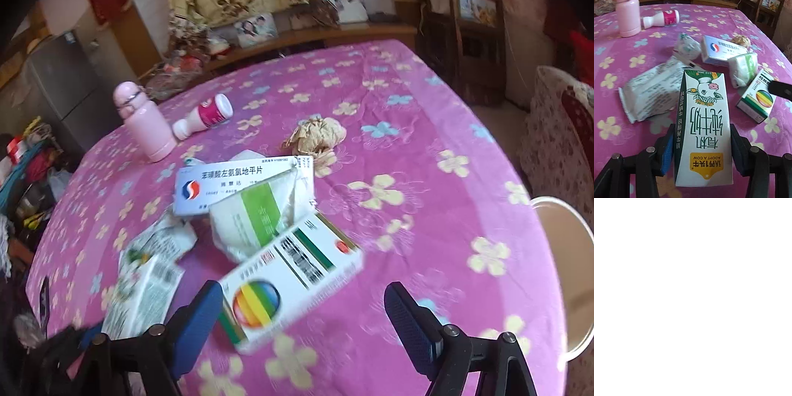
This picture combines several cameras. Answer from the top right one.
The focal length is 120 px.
A grasp on the milk carton at (703, 127) requires a jaw opening of about 2 inches.
The estimated depth of the milk carton at (703, 127) from the camera is 4 inches.
